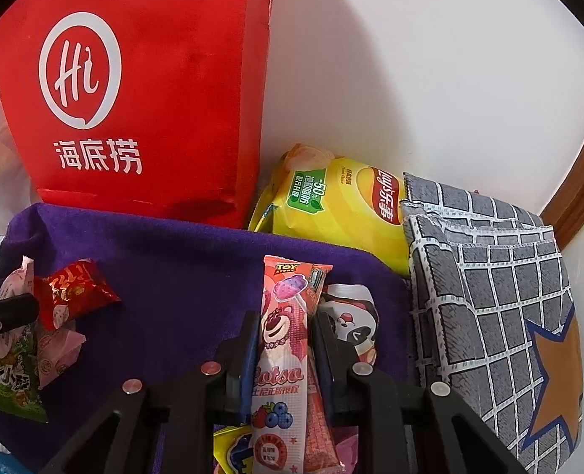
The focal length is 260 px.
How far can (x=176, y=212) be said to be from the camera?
17.2 cm

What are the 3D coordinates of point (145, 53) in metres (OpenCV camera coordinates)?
(-0.072, -0.094, 0.090)

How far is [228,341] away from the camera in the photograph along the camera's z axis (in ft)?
0.294

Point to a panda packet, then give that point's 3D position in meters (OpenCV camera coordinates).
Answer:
[353,321], at (0.031, 0.043, 0.124)

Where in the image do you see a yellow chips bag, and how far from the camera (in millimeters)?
[336, 203], 202 millimeters

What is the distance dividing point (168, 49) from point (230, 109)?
47mm

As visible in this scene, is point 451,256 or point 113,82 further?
point 451,256

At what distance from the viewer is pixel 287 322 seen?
100 mm

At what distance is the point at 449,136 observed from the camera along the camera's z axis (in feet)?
0.771

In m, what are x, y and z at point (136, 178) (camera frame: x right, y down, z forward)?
(-0.106, -0.041, 0.152)

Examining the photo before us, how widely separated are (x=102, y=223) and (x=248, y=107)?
14.9 cm

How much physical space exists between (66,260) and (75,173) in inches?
3.20

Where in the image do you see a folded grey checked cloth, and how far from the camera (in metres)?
(492,296), 0.180 metres

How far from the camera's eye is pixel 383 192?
0.221 metres

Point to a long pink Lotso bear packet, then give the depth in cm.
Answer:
(281, 346), 9.2 cm

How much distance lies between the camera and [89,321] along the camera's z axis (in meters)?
0.142

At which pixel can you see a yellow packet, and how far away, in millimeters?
[235, 451], 78 millimeters

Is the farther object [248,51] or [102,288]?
[102,288]

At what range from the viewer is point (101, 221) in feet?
0.562

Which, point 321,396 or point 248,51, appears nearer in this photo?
point 321,396

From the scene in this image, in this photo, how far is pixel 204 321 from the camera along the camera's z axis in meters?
0.164

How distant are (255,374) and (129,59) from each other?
0.162m
